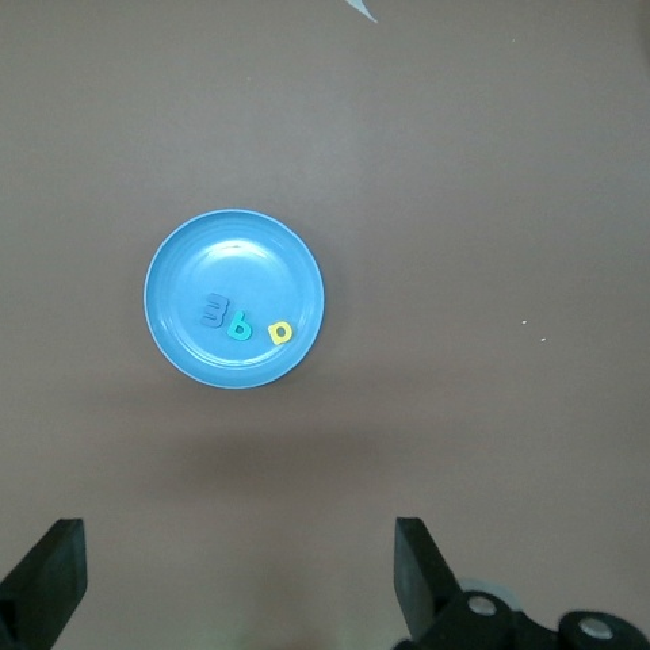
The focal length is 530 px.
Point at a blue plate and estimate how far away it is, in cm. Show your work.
Location: (233, 285)
Endpoints: (144, 298), (322, 298)
Size in the image = 322 - 144 = 178 px
Physical size ~ 19.7 cm
Distance from the camera = focal length * physical size / size in the image = 530 * 19.7 / 178 = 58.7 cm
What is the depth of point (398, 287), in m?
0.598
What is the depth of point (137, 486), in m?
0.636
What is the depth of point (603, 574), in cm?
64.8
